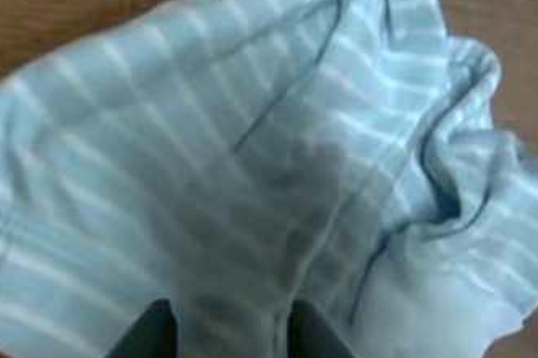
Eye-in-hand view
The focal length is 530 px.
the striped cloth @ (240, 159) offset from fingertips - 0.2 centimetres to the right, 0.0 centimetres up, 6.3 centimetres forward
